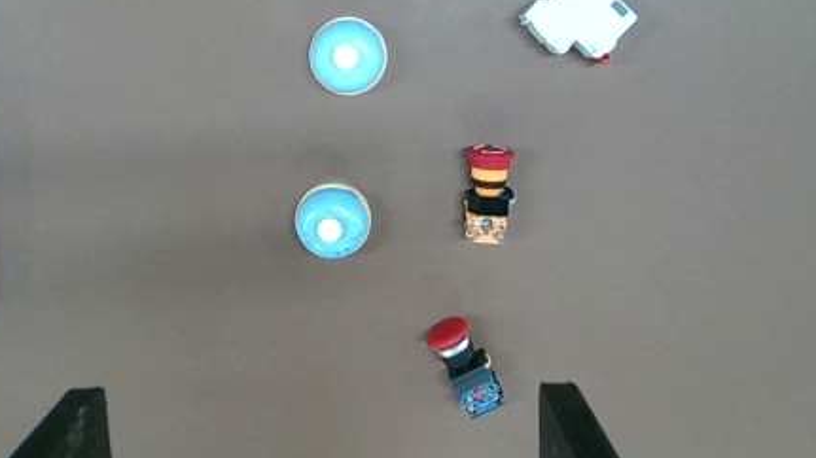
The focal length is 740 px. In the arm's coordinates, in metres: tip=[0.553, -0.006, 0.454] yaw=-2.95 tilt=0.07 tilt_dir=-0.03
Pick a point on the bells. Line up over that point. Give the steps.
Bells: at (334, 222)
Where the gripper would land: (391, 147)
Offset right in the picture ~ -0.046 m
Offset up in the picture ~ -0.055 m
Picture right, in the arm's axes = (cos(yaw), sin(yaw)) = (cos(-2.95), sin(-2.95)) = (-0.982, -0.190)
Picture up, in the arm's axes = (-sin(yaw), cos(yaw)) = (0.190, -0.982)
Move = offset right * picture right + offset up * picture up = -0.046 * (-0.982, -0.190) + (-0.055) * (0.190, -0.982) = (0.035, 0.063) m
Goal = tip + move = (0.553, -0.006) + (0.035, 0.063) = (0.588, 0.057) m
Length of the move = sqrt(0.035**2 + 0.063**2) = 0.072 m
Lined up to begin with (within 0.02 m)? 0.072 >= 0.02, so no
